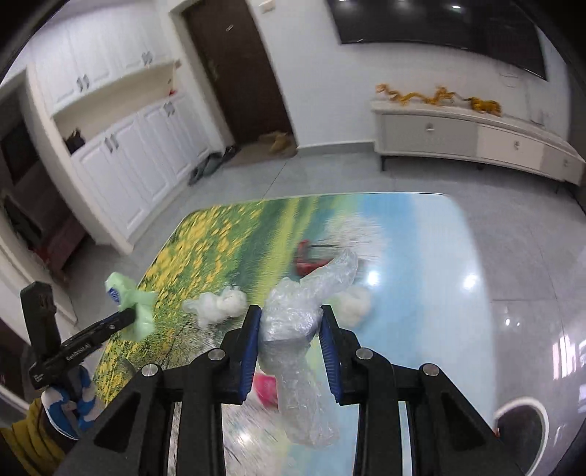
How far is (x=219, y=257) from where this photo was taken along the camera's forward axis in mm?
367

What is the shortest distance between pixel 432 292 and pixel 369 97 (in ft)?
4.763

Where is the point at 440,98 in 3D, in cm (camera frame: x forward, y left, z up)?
(86.7, -90.2, 93.3)

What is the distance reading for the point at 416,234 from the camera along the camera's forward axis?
11.01 inches

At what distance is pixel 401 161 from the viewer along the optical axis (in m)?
1.272

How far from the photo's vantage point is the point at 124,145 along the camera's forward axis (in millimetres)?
1279

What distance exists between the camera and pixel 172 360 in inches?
9.97

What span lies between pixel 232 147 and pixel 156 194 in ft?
3.317

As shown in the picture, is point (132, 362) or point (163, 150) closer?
point (132, 362)

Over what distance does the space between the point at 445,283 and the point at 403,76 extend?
4.733ft

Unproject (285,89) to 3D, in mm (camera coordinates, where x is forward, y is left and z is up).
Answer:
(1270, 25, 1163)

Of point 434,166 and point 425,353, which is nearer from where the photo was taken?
point 425,353

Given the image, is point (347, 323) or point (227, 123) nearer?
point (347, 323)

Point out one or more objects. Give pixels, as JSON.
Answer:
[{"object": "crinkly clear plastic bag", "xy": [303, 314]}]

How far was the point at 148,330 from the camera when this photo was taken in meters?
0.229

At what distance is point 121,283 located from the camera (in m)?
0.227

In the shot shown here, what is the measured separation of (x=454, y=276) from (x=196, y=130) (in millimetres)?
2525

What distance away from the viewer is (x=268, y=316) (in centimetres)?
11.2
